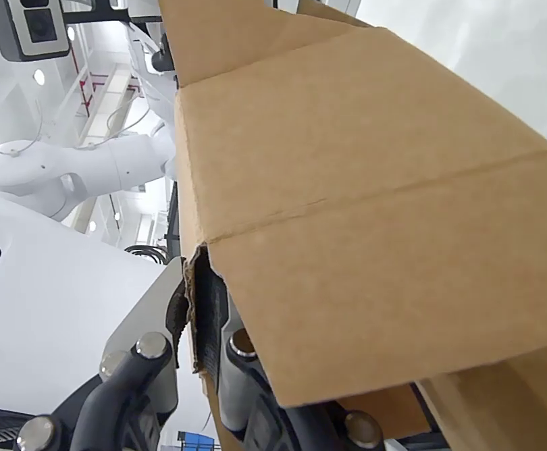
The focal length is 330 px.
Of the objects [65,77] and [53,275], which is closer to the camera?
[53,275]

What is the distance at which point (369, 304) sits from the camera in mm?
72

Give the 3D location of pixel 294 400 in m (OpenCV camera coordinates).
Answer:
(0.004, 0.035, 0.062)

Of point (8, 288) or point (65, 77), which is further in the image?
point (65, 77)

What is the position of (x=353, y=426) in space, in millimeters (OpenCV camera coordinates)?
(18, 45, 70)

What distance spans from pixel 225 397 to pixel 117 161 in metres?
0.51

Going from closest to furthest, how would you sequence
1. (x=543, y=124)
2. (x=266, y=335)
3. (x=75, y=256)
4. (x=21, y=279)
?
(x=266, y=335) → (x=543, y=124) → (x=21, y=279) → (x=75, y=256)

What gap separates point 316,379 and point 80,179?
20.89 inches

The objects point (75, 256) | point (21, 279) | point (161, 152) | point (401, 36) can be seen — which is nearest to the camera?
point (21, 279)

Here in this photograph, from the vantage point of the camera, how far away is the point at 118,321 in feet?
1.06

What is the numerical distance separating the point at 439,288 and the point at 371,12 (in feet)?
1.97

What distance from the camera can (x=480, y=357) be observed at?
2.67 inches

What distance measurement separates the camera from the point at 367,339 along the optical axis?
0.07 meters

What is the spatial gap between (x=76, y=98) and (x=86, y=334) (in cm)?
608.6

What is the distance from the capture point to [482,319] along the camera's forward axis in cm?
7.2

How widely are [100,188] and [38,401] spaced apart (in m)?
0.34

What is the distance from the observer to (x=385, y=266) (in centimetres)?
7.7

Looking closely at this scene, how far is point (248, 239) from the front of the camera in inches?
3.12

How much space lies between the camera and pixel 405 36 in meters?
0.46

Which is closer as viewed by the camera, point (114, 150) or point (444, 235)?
point (444, 235)

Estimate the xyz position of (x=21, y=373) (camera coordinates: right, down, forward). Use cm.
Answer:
(-23.4, 13.7, 25.1)

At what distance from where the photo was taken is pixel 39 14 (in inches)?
6.84

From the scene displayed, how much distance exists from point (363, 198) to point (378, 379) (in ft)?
0.14
